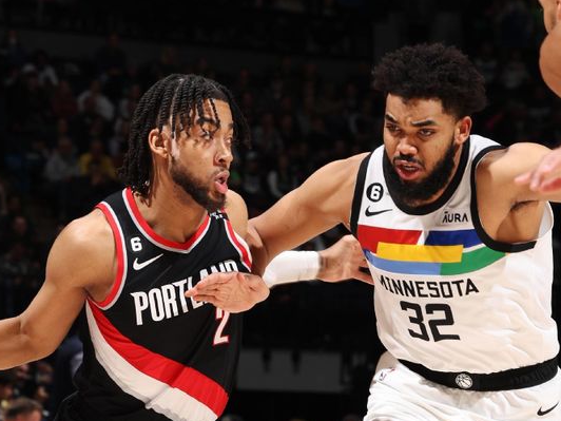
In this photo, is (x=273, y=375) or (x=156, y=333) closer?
(x=156, y=333)

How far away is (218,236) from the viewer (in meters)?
4.68

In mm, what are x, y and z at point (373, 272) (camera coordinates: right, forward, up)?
(357, 4599, -238)

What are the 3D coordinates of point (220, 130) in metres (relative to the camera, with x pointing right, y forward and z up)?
(-0.23, 4.60, 0.31)

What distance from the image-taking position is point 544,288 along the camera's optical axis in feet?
14.8

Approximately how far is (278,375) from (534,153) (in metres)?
9.47

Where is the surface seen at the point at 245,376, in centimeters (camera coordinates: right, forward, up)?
(-39, 1340, -185)

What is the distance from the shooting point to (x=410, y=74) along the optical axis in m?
4.36

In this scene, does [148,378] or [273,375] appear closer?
[148,378]

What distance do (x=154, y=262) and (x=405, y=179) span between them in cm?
98

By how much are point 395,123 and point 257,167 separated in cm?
1078

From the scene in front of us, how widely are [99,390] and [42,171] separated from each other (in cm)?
1070

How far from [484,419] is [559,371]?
1.64 ft

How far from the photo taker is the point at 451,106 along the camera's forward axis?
4371 millimetres

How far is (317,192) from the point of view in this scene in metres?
4.80

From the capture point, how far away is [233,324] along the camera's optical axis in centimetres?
473

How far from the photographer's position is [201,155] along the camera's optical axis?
453cm

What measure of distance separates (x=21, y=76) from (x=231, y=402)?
512 cm

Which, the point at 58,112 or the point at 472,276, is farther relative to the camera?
the point at 58,112

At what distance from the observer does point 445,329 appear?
4.44 metres

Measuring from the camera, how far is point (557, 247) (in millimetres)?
14681
